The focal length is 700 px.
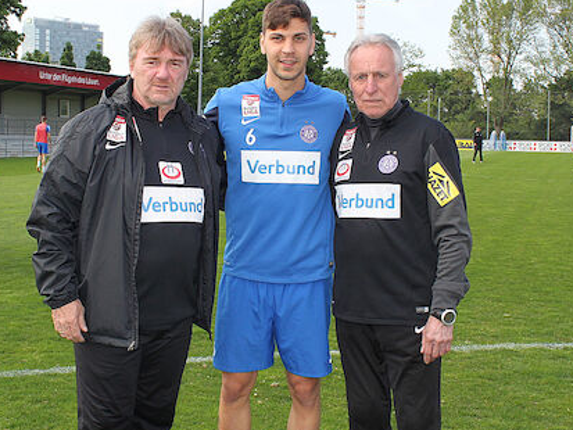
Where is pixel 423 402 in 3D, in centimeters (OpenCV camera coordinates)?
(57, 79, 296)

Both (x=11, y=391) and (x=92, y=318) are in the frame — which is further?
(x=11, y=391)

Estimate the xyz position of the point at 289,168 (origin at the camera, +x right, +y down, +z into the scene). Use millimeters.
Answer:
(13, -220, 3337)

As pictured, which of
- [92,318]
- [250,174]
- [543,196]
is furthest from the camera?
[543,196]

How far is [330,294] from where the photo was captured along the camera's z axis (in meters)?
3.47

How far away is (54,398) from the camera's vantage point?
4433 millimetres

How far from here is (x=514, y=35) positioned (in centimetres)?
7451

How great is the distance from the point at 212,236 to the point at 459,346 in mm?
3292

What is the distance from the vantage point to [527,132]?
6968 cm

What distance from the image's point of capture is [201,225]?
3.04m

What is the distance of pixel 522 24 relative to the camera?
74222mm

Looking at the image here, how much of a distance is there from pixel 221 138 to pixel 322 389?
2098 millimetres

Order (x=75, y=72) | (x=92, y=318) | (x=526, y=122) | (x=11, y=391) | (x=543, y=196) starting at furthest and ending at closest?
1. (x=526, y=122)
2. (x=75, y=72)
3. (x=543, y=196)
4. (x=11, y=391)
5. (x=92, y=318)

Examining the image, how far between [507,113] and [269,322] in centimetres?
7339

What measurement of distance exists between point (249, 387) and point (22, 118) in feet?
130

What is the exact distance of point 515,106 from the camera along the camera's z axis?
2832 inches

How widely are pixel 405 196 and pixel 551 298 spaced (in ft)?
16.9

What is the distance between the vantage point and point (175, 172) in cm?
289

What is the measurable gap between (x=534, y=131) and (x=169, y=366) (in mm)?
71086

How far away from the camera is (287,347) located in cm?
335

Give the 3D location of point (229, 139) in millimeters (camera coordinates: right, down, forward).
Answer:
(-277, -368, 3424)

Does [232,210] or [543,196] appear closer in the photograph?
[232,210]
